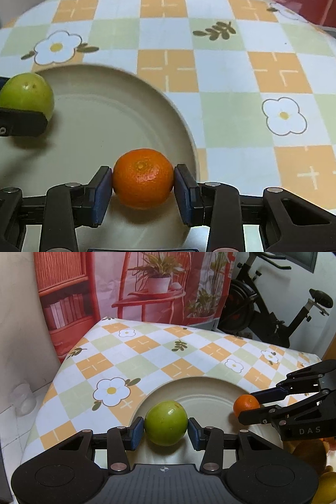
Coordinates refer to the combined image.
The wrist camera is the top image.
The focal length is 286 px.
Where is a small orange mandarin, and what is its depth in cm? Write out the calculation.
Pixel: (143, 179)
Endpoints: (142, 148), (142, 209)
Size in the image = 209 - 148 = 61 px
True size ≈ 3.1 cm
Distance from the camera = focal length * true size / size in the image = 286 * 3.1 / 61 = 14.5 cm
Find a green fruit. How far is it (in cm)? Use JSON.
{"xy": [26, 93], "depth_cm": 18.9}
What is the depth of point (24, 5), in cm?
111.5
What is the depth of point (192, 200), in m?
0.100
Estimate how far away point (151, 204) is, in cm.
13.6
